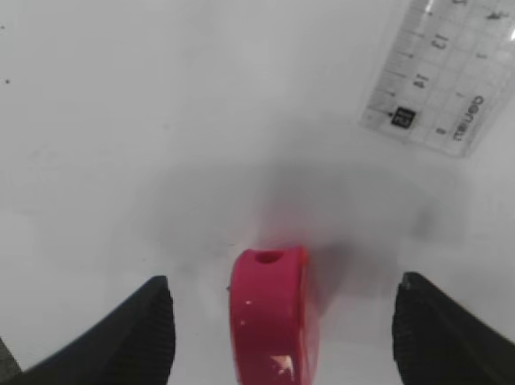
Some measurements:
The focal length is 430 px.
Prompt: Whether the ruler is to the gripper's right.
Response: Yes

Prompt: how far ahead of the gripper tips is the ruler along its axis
(Unit: metres)
Response: 0.013 m

Prompt: wrist cam: the ruler above or below the jaws' center line, how far
(Unit: metres)
Response: Up: 0.061 m

